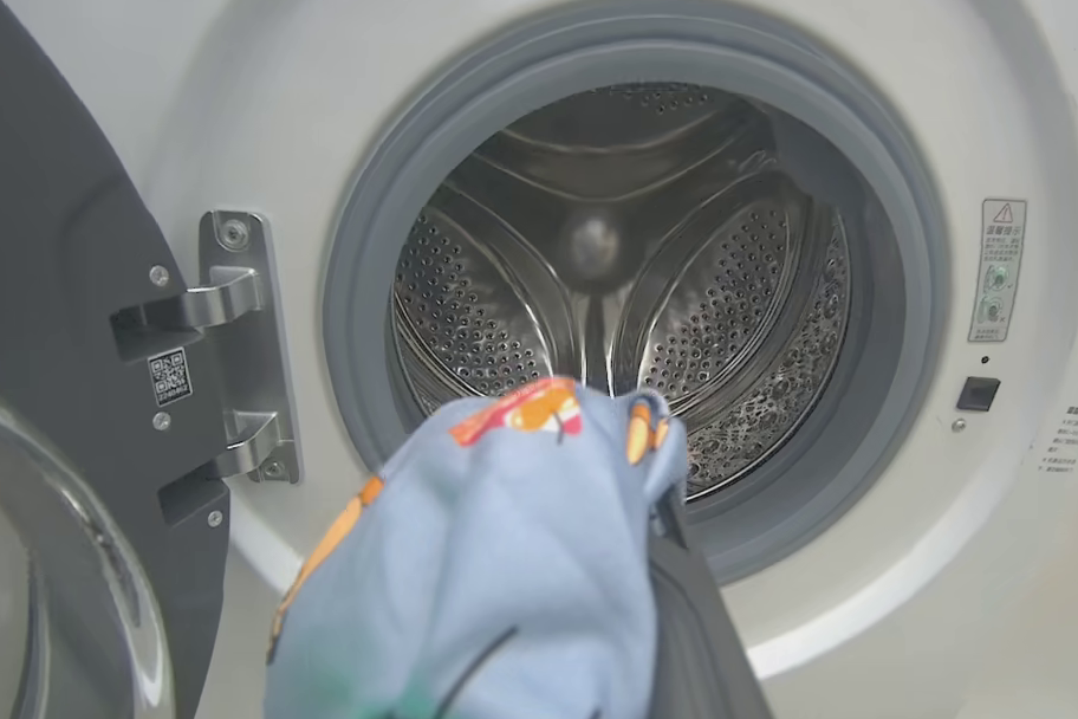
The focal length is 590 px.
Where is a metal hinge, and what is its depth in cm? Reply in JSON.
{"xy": [225, 306], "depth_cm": 23.0}
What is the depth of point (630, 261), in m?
0.562
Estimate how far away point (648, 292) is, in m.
0.580
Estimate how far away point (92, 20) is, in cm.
17.8
